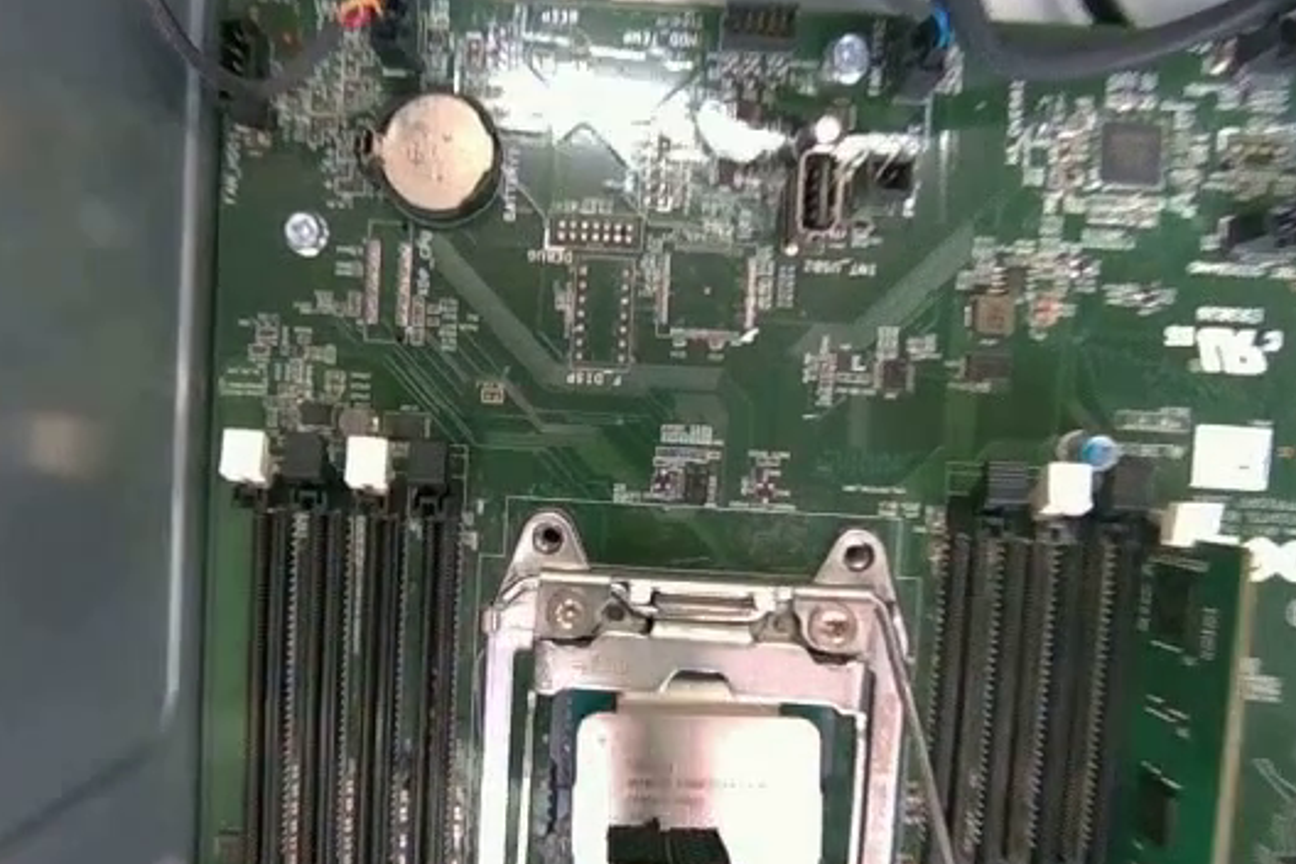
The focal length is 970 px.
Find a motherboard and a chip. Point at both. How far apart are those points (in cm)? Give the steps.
Motherboard: pixel (798, 435), depth: about 17.8 cm
Chip: pixel (1132, 146), depth: about 17.4 cm
Offset in the image plane: about 8.0 cm
Depth offset = 17.8 - 17.4 = 0.4 cm
Straight-line distance = sqrt(offset in the image plane^2 + depth offset^2) = sqrt(8.0^2 + 0.4^2) = 8.0 cm
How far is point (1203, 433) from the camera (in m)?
0.177
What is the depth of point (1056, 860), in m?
0.179
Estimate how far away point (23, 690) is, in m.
0.131
